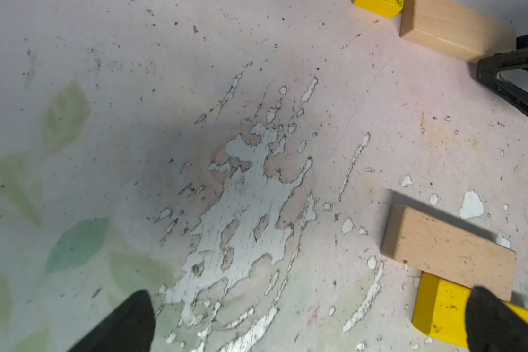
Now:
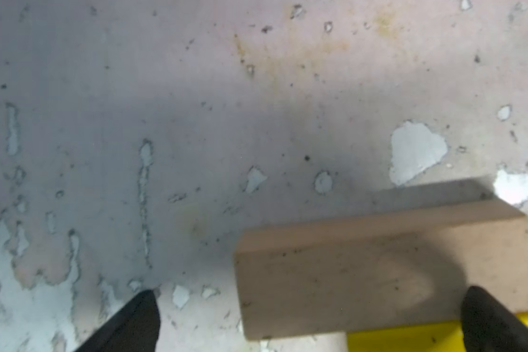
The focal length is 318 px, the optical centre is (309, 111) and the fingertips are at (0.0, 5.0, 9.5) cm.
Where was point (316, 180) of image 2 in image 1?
[431, 197]
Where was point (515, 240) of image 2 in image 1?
[510, 261]
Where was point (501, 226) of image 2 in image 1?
[507, 252]
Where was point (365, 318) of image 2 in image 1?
[449, 272]
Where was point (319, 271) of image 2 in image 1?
[438, 236]
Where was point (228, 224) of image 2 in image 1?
[386, 197]
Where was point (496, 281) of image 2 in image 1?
[501, 279]
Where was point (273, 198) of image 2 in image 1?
[411, 195]
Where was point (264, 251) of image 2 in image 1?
[420, 213]
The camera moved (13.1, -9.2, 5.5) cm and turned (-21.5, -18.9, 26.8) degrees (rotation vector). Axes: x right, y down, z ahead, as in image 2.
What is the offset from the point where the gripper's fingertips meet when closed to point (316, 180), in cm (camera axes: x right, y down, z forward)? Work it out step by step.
In image 1: (431, 197)
Lens distortion: small
Corrected for the turn = (431, 197) rotated by (21.5, 18.9, -26.8) degrees = (576, -23)
Parallax in x = 576 - 316 = 260 px
Pixels from centre = 576 - 309 = 267 px
Depth = (focal length * move right - pixels from centre * move ahead) / parallax = (318 * 13.1 - 267 * 5.5) / 260 = (4165.8 - 1468.5) / 260 = 2697.3 / 260 = 10.4 cm
Right of the camera ~ 0.2 cm
Down from the camera ~ 2.1 cm
Offset = (right, down, depth) - fingertips = (0.2, 2.1, 10.4) - (0.0, 5.0, 9.5) = (0.2, -2.9, 0.9) cm
Between the fingers? no
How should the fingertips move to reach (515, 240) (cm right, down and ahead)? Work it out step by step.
In image 1: (510, 261)
Lens distortion: small
Corrected for the turn = (510, 261) rotated by (21.5, 18.9, -26.8) degrees = (720, 0)
Parallax in y = 0 - 240 = -240 px
Pixels from centre = 0 - 111 = -111 px
Depth = (focal length * move down - pixels from centre * move ahead) / parallax = (318 * (-9.2) - (-111) * 5.5) / (-240) = (-2925.6 - (-610.5)) / (-240) = -2315.1 / (-240) = 9.6 cm
Right of the camera ~ 6.3 cm
Down from the camera ~ 3.6 cm
Offset = (right, down, depth) - fingertips = (6.3, 3.6, 9.6) - (0.0, 5.0, 9.5) = (6.3, -1.4, 0.1) cm
Between the fingers? no
